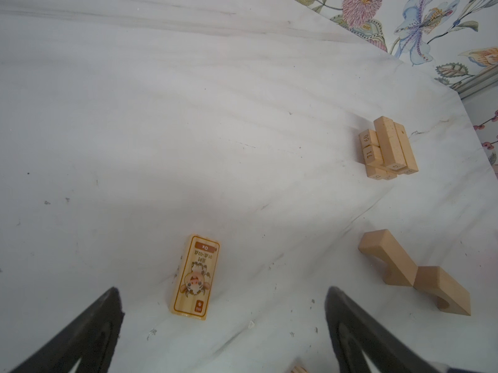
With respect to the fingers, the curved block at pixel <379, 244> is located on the right.
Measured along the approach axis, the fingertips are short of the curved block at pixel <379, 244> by 13cm.
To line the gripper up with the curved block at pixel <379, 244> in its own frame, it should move 19cm right and 9cm down.
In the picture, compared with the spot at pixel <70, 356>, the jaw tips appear higher.
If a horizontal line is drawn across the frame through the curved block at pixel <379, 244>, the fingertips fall below it.
